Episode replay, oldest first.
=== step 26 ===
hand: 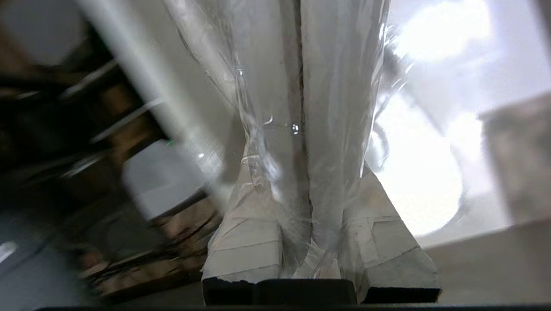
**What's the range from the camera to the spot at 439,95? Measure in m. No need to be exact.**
0.30 metres.

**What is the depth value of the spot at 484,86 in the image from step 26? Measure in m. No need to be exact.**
0.29 metres.

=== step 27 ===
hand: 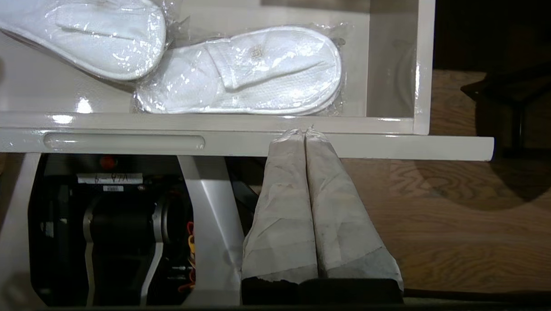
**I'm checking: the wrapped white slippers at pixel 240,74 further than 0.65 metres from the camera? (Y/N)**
N.

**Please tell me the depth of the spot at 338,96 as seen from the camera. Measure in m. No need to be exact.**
0.38 metres.

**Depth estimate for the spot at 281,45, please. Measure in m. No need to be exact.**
0.36 metres.

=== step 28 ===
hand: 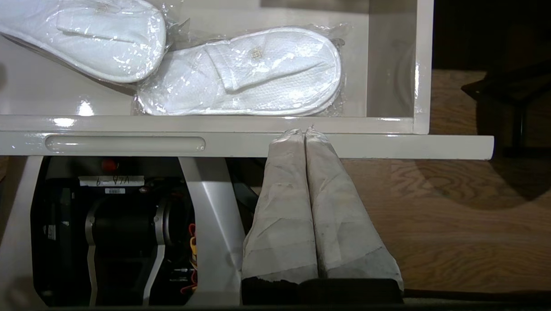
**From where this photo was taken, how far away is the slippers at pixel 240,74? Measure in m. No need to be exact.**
0.36 metres.

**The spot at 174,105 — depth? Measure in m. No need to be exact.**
0.37 metres.

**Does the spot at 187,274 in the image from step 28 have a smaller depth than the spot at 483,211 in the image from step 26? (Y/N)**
N.

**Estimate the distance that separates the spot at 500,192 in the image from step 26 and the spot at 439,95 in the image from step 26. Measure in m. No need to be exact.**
0.13 metres.

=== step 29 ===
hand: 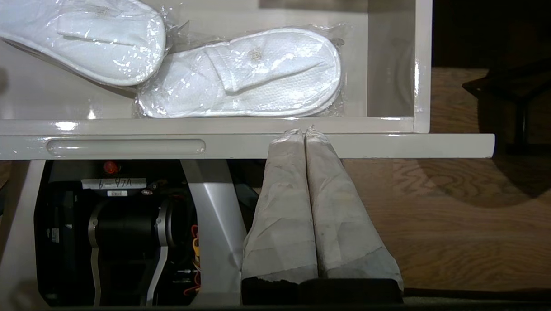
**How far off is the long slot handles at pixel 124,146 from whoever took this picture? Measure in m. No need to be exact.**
0.22 metres.

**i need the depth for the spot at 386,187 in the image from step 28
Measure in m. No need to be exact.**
0.80 metres.

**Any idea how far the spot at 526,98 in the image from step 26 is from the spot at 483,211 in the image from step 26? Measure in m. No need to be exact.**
0.13 metres.

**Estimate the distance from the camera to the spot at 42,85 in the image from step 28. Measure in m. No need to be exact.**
0.41 metres.

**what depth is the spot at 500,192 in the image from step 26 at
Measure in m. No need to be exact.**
0.32 metres.

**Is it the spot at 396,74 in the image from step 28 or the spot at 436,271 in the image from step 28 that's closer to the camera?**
The spot at 396,74 in the image from step 28.

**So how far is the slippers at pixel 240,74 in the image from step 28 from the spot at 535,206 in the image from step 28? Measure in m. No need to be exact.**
0.94 metres.

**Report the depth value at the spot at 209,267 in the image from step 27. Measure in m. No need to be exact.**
0.56 metres.

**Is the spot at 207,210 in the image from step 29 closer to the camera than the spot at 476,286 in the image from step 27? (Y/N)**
Y.

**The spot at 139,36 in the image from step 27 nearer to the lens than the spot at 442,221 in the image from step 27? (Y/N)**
Y.

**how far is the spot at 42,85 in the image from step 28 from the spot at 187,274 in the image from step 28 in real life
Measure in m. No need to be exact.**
0.42 metres.

